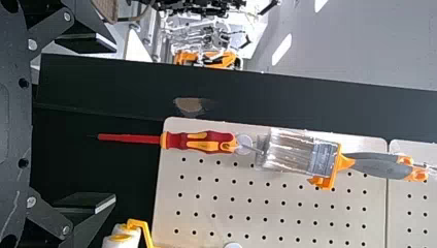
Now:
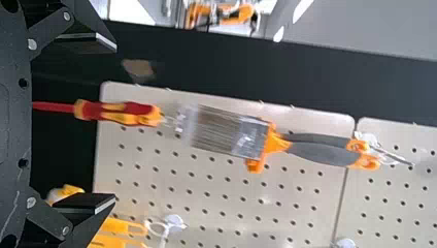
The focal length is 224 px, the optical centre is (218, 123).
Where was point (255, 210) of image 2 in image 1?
[311, 232]
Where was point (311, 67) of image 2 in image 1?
[342, 99]
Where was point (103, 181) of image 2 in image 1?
[163, 214]
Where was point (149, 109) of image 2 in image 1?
[229, 136]
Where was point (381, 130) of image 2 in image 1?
[411, 149]
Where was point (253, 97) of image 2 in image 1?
[297, 126]
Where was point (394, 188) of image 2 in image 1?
[430, 202]
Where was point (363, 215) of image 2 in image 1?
[409, 230]
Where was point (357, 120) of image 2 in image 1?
[388, 142]
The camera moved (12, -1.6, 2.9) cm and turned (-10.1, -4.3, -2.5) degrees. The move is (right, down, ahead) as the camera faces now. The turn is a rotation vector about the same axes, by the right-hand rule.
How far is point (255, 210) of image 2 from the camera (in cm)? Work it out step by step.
Same point in image 1: (311, 232)
Lens distortion: small
Without the rotation = (311, 232) rotated by (10.1, 4.3, 2.5) degrees = (320, 193)
Disparity in x = 320 - 255 = 65 px
Pixels from centre = 320 - 218 = 102 px
Depth = (focal length * move right - pixels from centre * move ahead) / disparity = (224 * 12 - 102 * 2.9) / 65 = (2688 - 295.8) / 65 = 2392.2 / 65 = 36.8 cm
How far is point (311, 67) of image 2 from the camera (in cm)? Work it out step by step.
Same point in image 1: (342, 99)
Lens distortion: small
Without the rotation = (342, 99) rotated by (10.1, 4.3, 2.5) degrees = (372, 62)
Disparity in x = 372 - 311 = 61 px
Pixels from centre = 372 - 218 = 154 px
Depth = (focal length * move right - pixels from centre * move ahead) / disparity = (224 * 12 - 154 * 2.9) / 61 = (2688 - 446.6) / 61 = 2241.4 / 61 = 36.7 cm
